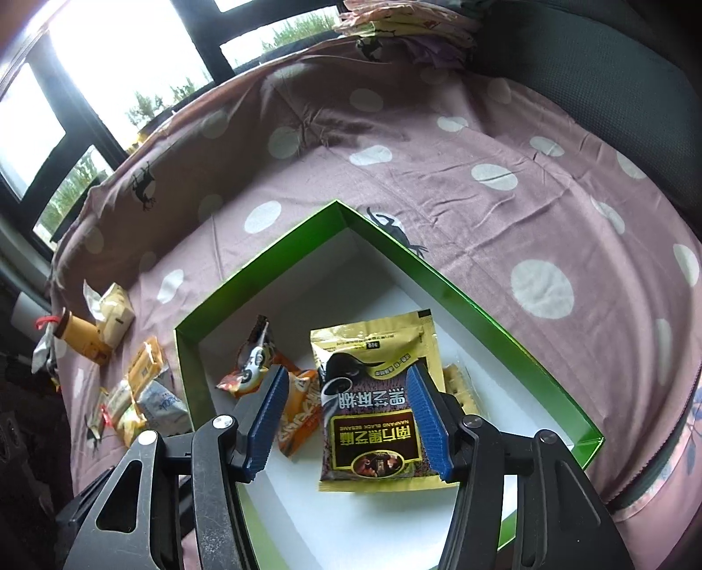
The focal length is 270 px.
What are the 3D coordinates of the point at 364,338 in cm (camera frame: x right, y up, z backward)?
(1.2, -2.7, -19.3)

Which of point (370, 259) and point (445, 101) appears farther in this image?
point (445, 101)

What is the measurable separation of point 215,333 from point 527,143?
1.824ft

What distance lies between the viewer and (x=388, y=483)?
14.1cm

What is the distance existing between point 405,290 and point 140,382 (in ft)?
1.132

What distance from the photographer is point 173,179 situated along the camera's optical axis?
17.33 inches

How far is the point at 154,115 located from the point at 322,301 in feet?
4.190

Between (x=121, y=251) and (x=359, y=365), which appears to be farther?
(x=121, y=251)

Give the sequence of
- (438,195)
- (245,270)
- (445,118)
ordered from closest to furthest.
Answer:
(245,270)
(438,195)
(445,118)

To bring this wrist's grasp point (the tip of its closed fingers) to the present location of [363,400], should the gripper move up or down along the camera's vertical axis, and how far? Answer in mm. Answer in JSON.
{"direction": "down", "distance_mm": 29}

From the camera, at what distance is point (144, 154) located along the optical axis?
425mm

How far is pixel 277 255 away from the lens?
0.783ft

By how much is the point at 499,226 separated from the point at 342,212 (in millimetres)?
170

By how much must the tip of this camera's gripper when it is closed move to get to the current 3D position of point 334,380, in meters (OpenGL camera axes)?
(-0.010, -0.017, -0.046)

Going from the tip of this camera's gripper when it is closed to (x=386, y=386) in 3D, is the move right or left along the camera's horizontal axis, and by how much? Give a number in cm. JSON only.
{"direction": "right", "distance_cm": 2.4}

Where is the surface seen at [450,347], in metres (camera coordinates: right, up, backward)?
(0.081, -0.038, -0.203)

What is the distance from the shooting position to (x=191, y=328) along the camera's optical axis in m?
0.229

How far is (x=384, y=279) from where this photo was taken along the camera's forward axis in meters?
0.257

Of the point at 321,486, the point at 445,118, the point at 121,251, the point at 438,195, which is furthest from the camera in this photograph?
the point at 121,251

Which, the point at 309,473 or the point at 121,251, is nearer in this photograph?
the point at 309,473

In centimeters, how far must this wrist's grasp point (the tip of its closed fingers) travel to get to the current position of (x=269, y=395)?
4.7

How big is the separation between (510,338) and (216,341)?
0.258 m

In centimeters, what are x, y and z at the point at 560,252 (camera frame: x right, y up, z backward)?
(22.1, 4.9, -21.7)

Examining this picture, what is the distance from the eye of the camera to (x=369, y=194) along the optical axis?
1.101 ft

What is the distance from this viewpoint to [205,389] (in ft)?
0.673

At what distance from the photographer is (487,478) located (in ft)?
0.168

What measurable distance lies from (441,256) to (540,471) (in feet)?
0.748
